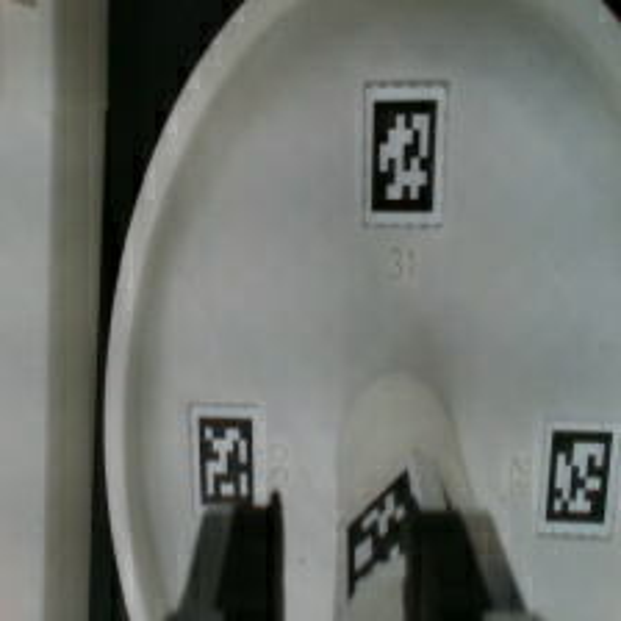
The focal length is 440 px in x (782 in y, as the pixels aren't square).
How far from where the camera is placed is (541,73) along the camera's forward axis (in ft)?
0.443

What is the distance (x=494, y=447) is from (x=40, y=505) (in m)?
0.153

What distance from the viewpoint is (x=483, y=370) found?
5.92 inches

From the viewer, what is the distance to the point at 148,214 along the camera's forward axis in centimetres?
14.1

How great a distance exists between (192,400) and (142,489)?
0.089 ft

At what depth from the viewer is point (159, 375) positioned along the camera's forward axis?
159mm

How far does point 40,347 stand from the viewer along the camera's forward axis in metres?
0.137

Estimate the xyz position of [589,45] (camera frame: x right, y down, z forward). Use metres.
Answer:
(0.082, -0.043, 0.130)

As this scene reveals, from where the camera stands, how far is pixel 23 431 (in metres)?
0.139

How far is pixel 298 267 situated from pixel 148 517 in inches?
3.08

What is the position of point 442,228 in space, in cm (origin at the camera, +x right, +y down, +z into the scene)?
(4.2, -1.4, 14.5)

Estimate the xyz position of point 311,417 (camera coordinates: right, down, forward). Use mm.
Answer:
(-1, 23, 158)

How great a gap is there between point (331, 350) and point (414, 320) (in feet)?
0.096

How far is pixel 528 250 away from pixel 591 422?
42 millimetres

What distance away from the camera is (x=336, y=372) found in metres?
0.155

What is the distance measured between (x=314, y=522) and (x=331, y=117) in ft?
0.273

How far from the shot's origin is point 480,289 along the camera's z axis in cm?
14.6

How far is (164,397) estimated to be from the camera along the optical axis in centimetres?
16.0
